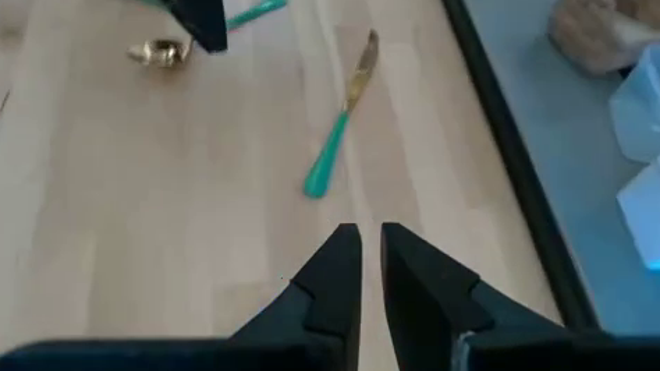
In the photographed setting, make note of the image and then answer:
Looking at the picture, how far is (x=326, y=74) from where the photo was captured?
491mm

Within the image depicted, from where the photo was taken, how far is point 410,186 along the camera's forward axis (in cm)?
43.5

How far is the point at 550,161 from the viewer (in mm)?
1567

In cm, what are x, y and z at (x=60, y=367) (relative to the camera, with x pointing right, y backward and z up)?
(-2.1, -3.5, -1.4)

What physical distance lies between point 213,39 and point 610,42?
1.73 m

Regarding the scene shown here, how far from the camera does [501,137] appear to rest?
1.537ft

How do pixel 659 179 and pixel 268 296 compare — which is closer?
pixel 268 296

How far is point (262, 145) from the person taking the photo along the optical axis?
43.7 centimetres

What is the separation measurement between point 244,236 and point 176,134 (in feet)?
0.41

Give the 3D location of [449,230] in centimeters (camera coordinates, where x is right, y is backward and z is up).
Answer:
(10.8, -41.8, -4.1)

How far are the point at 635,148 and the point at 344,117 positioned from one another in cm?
151.5

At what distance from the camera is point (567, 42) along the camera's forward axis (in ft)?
5.87

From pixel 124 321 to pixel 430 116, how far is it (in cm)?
34.2

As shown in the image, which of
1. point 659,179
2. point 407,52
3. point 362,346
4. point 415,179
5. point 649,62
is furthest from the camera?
point 649,62

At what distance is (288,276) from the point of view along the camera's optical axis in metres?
0.38

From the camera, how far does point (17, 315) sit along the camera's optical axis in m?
0.34

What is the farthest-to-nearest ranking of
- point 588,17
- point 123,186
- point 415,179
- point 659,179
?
point 588,17, point 659,179, point 415,179, point 123,186

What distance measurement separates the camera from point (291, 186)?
0.42 m

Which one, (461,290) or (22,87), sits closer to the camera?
(461,290)

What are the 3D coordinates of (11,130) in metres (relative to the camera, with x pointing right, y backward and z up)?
(-0.292, -0.412, 0.051)

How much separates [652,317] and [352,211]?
4.398 feet

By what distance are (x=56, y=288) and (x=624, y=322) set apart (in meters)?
1.46

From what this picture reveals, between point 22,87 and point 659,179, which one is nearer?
point 22,87
